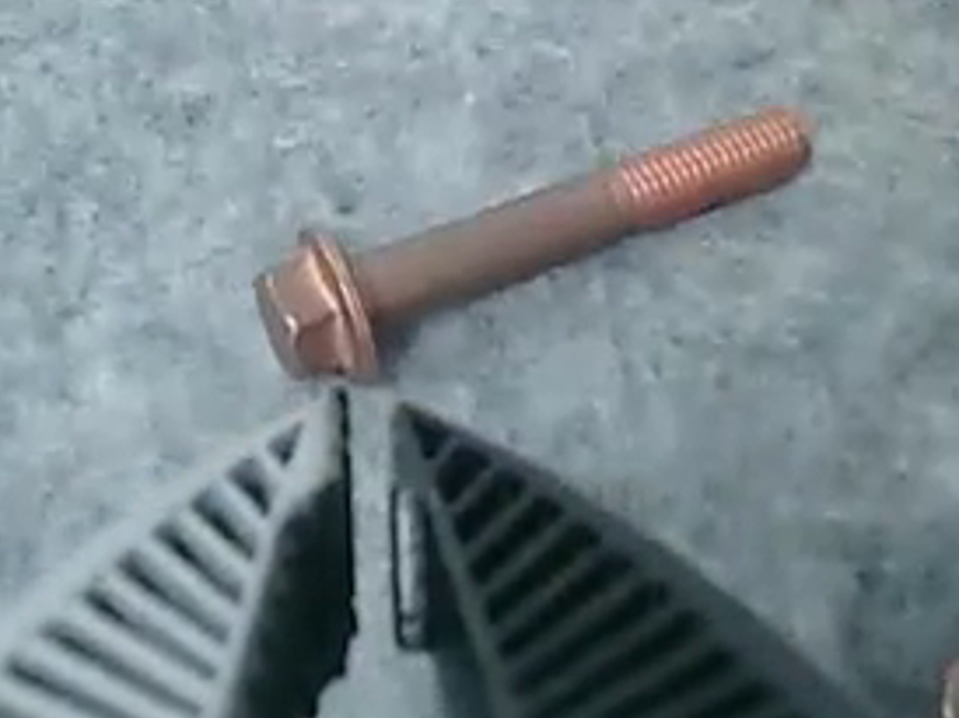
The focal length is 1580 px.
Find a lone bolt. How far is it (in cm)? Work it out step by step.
Pixel: (537, 229)
Edges: (268, 327), (778, 188)
Apparent size = sqrt((778 - 268)^2 + (327 - 188)^2) = 529 px
Real size: about 6.7 cm
Distance from the camera = focal length * real size / apparent size = 1580 * 6.7 / 529 = 20.0 cm
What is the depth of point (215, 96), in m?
0.207
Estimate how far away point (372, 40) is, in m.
0.212
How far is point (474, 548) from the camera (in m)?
0.111
